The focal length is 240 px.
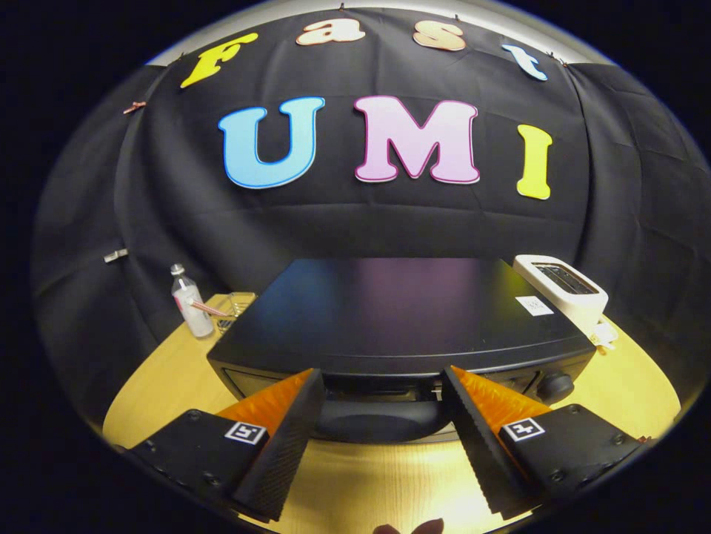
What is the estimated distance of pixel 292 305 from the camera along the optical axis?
0.727ft

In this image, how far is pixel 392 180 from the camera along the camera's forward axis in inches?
23.21

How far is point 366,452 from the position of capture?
0.20m

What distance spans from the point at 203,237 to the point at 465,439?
0.75m

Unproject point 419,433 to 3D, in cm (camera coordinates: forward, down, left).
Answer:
(10.7, 11.2, -3.5)

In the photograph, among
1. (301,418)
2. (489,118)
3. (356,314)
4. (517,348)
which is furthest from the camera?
(489,118)

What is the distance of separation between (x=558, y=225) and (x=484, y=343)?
0.82 metres

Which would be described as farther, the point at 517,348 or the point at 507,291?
the point at 507,291

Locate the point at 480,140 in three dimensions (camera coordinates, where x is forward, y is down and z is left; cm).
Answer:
(53.4, -42.2, -34.0)

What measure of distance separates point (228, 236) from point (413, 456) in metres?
0.69

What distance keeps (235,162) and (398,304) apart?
2.047 feet

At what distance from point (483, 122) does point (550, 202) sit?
38.0 cm

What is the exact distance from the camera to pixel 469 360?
0.448 feet

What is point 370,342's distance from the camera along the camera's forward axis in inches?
6.57

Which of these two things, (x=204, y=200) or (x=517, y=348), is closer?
(x=517, y=348)

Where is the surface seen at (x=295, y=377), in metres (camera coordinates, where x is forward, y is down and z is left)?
(0.127, 0.074, 0.038)

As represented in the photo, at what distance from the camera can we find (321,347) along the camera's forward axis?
164mm

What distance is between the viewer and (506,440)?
50mm

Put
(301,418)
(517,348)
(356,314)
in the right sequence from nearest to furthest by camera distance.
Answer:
(301,418)
(517,348)
(356,314)

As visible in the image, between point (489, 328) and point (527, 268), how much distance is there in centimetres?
26.9

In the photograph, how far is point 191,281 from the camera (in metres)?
0.41

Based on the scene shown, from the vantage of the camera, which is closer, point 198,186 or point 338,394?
point 338,394

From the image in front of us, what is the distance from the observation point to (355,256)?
2.178 ft
